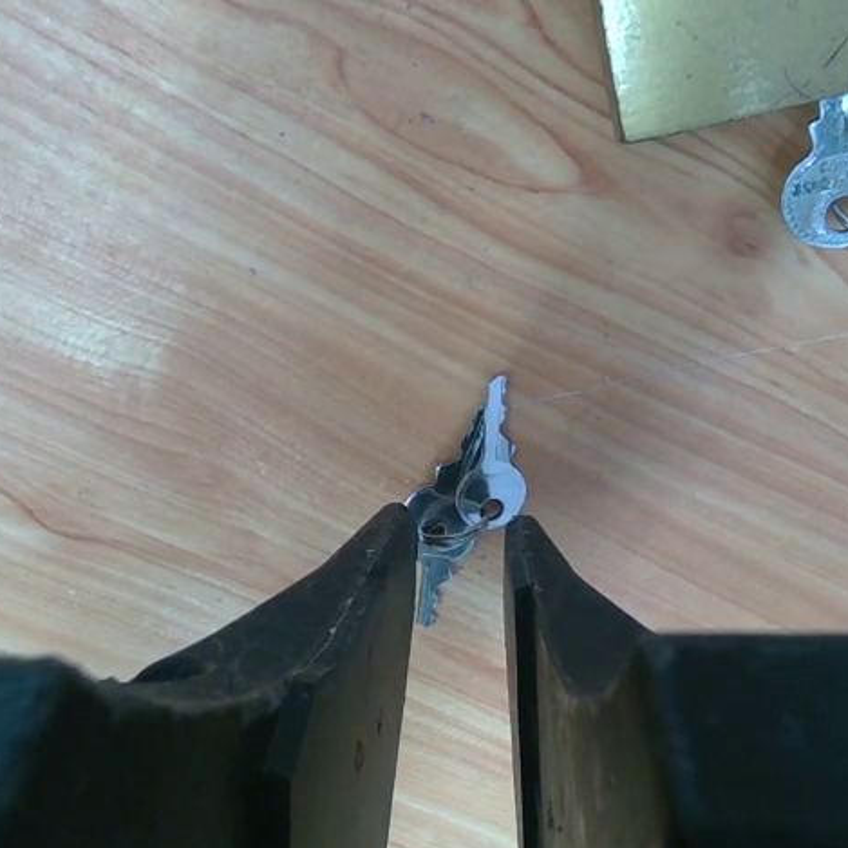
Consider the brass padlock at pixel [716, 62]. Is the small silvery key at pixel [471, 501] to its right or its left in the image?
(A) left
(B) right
(A)
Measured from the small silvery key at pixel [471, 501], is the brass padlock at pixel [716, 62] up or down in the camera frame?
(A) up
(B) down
(A)
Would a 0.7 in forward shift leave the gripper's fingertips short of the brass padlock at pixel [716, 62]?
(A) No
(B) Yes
(B)
